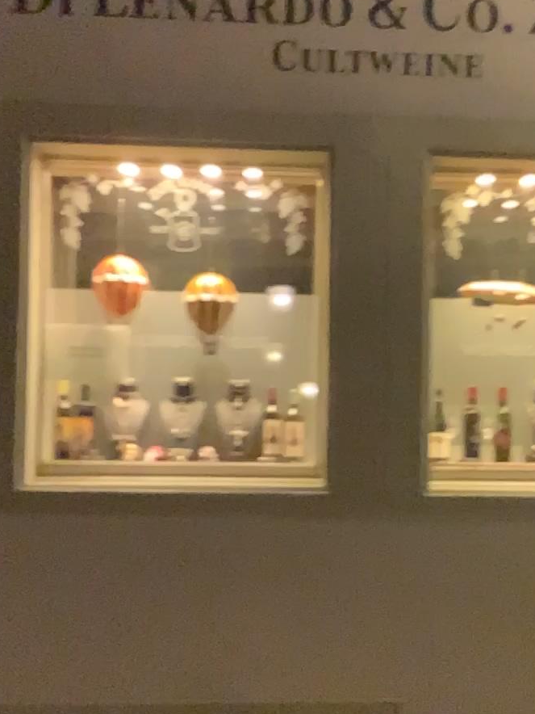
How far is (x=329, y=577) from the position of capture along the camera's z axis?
180 inches

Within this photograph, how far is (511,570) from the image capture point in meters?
4.58

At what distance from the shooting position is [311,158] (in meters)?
4.76

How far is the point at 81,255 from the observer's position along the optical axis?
494 centimetres

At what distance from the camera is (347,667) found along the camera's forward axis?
14.9 feet

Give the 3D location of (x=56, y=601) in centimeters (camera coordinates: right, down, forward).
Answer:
(-73, 85, 459)

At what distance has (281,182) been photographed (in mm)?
4859

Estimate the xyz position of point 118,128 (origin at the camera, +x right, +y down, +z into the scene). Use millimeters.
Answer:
(-534, -819, 4747)

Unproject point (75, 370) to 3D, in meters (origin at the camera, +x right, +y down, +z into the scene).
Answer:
(-0.72, 0.05, 4.96)

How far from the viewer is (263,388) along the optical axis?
488 centimetres

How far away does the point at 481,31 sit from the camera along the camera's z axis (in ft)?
15.4

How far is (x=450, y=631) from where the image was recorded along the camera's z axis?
15.0 ft
